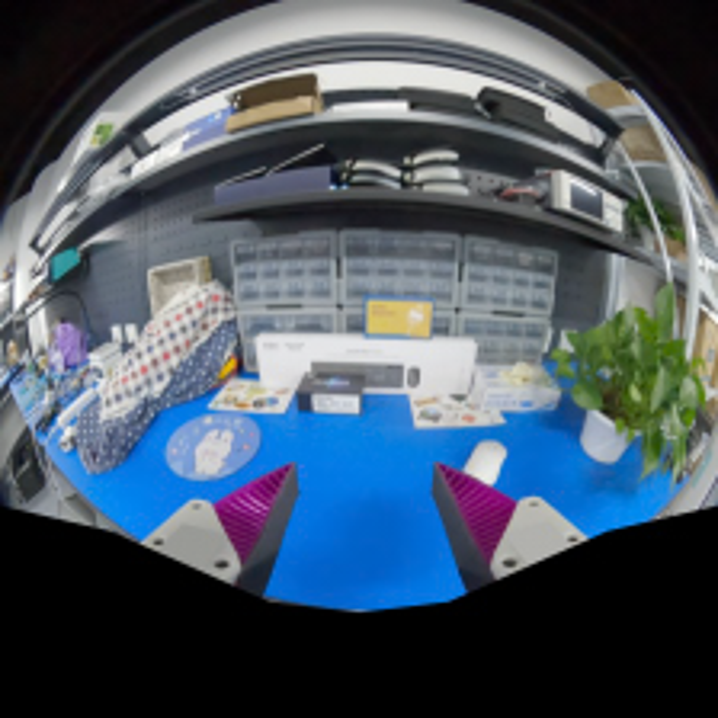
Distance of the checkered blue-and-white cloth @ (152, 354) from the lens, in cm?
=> 54.7 cm
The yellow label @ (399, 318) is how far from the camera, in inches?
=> 23.7 in
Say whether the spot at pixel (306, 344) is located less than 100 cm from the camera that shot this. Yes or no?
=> Yes
